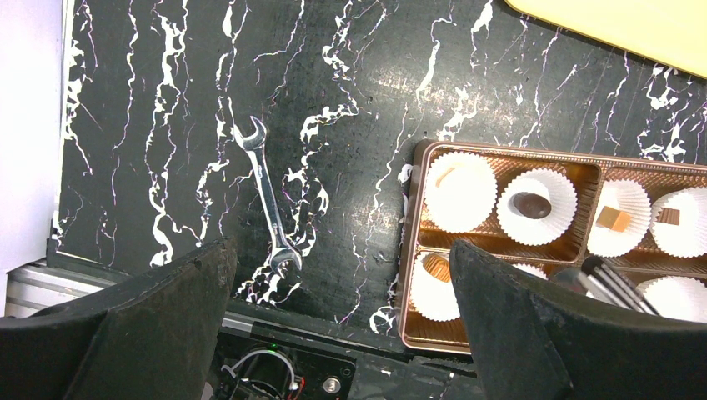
i need the depth for the steel wrench at pixel <268, 200>
381 mm.

Give me the range from the camera to the caramel cube at pixel <613, 218>.
351 mm.

In this image, which is closer: the point at <343, 77> or the point at <216, 362>?
The point at <343, 77>.

What's the z-distance of the point at <233, 77> from the camera?
355 mm.

i need the depth for the point at <136, 27>
347 mm.

What is the distance between the camera and the point at <23, 252>?
400 mm.

depth from camera for the point at <443, 62>
346 mm.

